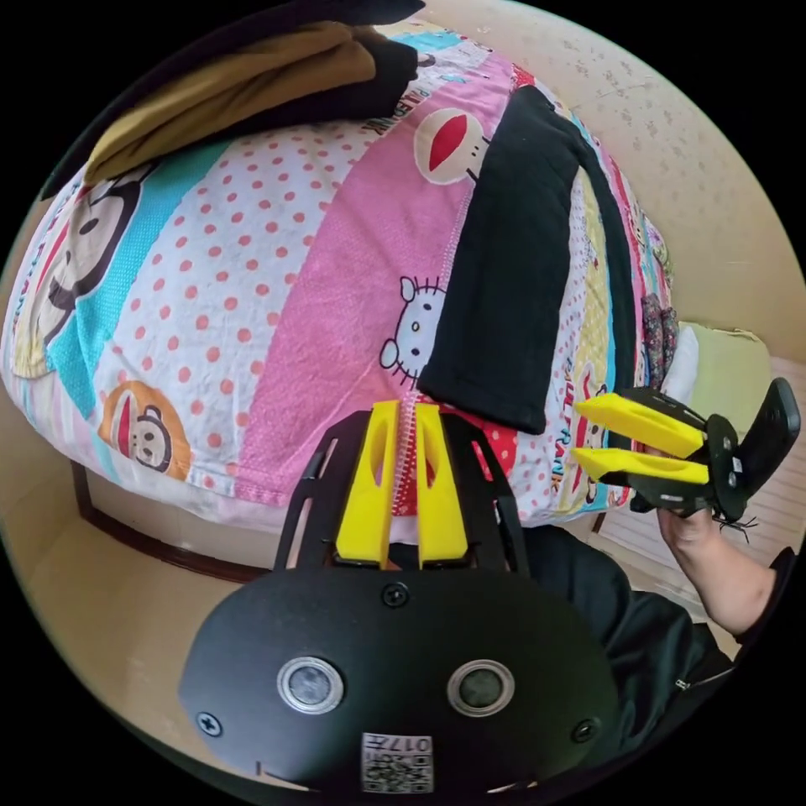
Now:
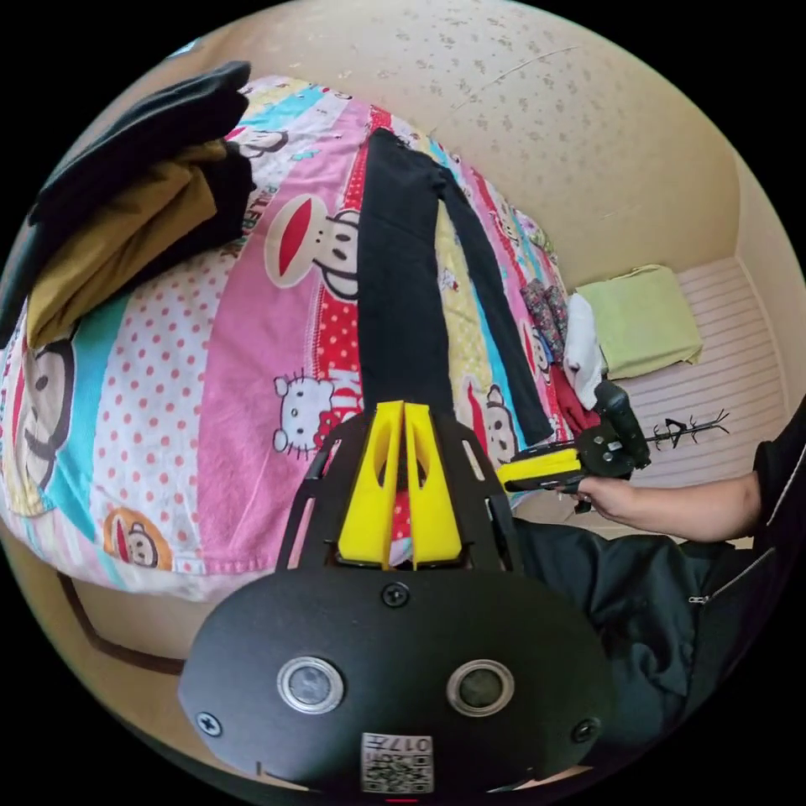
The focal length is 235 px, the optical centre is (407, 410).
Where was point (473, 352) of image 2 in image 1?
[598, 340]
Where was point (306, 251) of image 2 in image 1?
[461, 159]
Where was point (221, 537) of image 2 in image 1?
[272, 456]
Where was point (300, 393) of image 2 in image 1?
[427, 306]
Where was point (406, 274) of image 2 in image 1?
[558, 228]
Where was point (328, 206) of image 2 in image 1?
[484, 128]
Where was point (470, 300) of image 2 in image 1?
[604, 285]
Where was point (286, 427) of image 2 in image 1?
[401, 341]
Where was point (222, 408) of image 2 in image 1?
[326, 286]
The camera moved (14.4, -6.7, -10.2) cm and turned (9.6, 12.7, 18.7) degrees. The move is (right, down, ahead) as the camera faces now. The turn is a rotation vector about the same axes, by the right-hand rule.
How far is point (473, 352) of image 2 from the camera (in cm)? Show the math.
In image 1: (598, 340)
Lens distortion: too large to triangulate
Estimated depth ≈ 91.2 cm
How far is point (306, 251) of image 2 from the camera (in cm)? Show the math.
In image 1: (461, 159)
Lens distortion: too large to triangulate
Estimated depth ≈ 55.4 cm
